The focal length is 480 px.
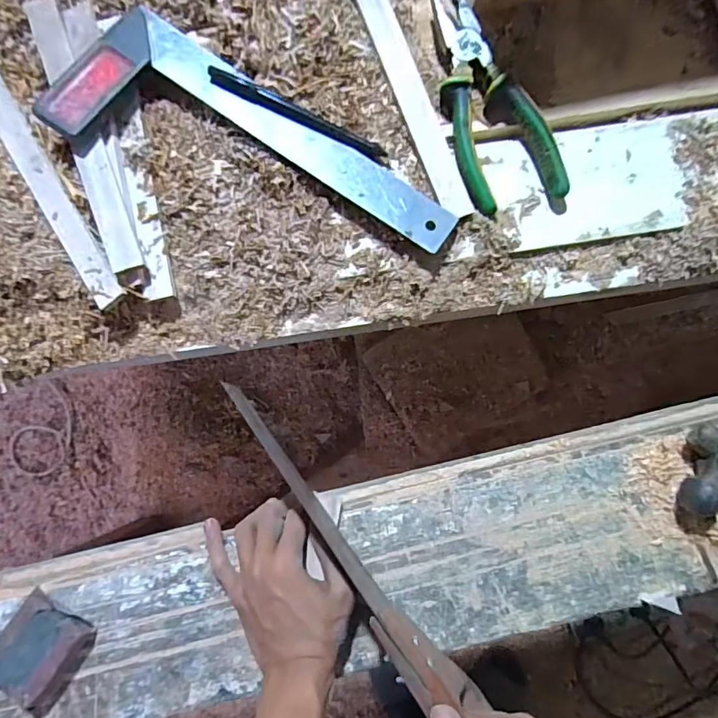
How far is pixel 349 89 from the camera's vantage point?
1.342 ft

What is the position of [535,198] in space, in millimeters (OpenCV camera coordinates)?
(143, -126, 405)

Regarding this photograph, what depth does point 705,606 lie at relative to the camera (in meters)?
0.874

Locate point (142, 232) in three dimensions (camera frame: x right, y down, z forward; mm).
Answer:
(-168, -94, 384)

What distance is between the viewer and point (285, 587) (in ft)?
1.047

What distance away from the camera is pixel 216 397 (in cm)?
80.7

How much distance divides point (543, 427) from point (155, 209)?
0.703 metres

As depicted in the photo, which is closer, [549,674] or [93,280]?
[93,280]

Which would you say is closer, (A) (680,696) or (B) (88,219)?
(B) (88,219)

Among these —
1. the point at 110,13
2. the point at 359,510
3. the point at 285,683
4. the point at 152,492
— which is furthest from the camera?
the point at 152,492

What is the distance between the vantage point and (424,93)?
405mm

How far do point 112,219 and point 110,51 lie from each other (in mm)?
129

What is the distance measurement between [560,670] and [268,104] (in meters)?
1.061

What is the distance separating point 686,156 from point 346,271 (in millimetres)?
288

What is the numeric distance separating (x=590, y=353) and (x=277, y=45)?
24.51 inches

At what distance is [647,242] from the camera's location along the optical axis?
1.336 ft

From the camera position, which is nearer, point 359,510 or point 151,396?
point 359,510

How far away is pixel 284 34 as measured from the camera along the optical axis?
0.402 meters

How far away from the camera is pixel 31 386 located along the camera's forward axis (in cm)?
93.4

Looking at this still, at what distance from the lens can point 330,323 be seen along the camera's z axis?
0.406m

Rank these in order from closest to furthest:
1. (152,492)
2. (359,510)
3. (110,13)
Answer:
(359,510) < (110,13) < (152,492)

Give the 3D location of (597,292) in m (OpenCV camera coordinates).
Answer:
(0.199, -0.052, 0.410)

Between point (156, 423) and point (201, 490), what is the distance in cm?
13.8
